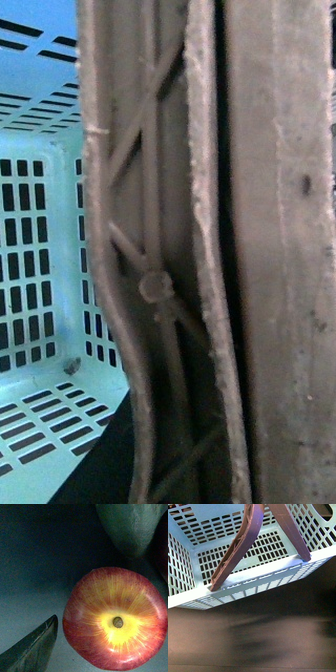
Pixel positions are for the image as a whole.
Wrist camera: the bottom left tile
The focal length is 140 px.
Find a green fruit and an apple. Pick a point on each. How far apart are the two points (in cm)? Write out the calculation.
Green fruit: pixel (131, 525), depth ≈ 10.3 cm
Apple: pixel (115, 619), depth ≈ 8.8 cm
Gap in the image plane ≈ 6.8 cm
Depth gap = 10.3 − 8.8 = 1.5 cm
Total distance = √(gap in the image plane² + depth gap²) = √(6.8² + 1.5²) = 7.0 cm
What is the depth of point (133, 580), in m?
0.089
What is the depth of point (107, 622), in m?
0.087
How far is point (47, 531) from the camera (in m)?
0.134
